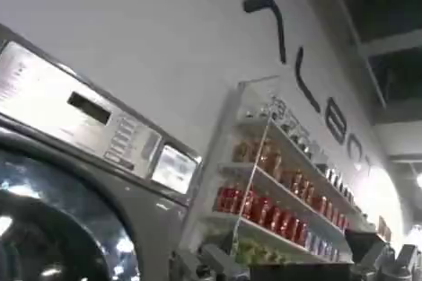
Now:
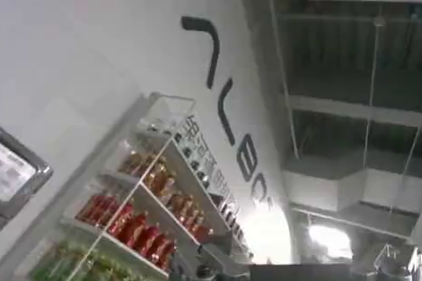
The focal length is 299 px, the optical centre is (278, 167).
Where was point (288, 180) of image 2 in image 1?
[382, 134]
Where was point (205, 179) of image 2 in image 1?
[306, 150]
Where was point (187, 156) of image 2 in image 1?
[286, 132]
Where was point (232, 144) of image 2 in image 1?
[319, 112]
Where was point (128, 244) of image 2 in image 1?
[260, 223]
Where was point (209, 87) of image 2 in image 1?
[284, 62]
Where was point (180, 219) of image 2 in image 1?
[295, 193]
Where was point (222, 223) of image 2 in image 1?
[332, 189]
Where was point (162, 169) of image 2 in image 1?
[269, 149]
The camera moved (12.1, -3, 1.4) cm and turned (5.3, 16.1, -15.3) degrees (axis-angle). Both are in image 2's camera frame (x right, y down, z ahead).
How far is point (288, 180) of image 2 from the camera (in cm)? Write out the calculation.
Same point in image 1: (382, 134)
Lens distortion: small
Corrected for the turn = (382, 134) rotated by (-5.3, -16.1, 15.3) degrees = (296, 179)
Disparity in x = 296 - 288 = 8 px, too small to triangulate
Estimated depth ~ 438.2 cm
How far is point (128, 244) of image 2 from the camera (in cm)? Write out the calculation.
Same point in image 1: (260, 223)
Lens distortion: small
Corrected for the turn = (260, 223) rotated by (-5.3, -16.1, 15.3) degrees = (152, 238)
Disparity in x = 152 - 128 = 24 px
Pixels from centre = 152 - 278 = -126 px
Depth = (focal length * move right - pixels from centre * move ahead) / disparity = (299 * 12.1 - (-126) * 1.4) / 24 = (3617.9 - (-176.4)) / 24 = 3794.3 / 24 = 158.1 cm
